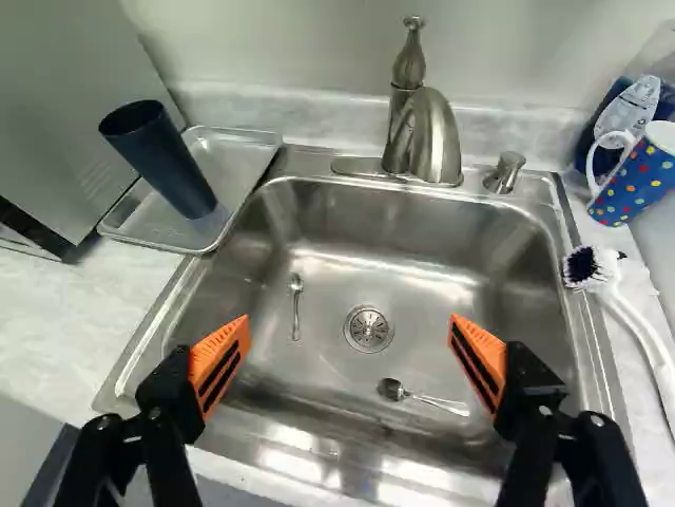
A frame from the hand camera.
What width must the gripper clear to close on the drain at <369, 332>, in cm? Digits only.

10.8

